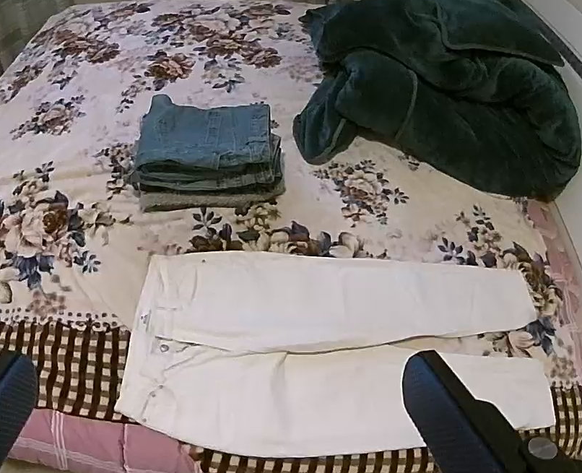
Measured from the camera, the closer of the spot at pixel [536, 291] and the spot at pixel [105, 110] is the spot at pixel [536, 291].
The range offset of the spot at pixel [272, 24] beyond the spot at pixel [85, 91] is 13.0 inches.
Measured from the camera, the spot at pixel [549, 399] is 31.1 inches away.
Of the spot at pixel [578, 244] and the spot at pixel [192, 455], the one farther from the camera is the spot at pixel [578, 244].
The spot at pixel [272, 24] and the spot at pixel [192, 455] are 59.6 inches apart.
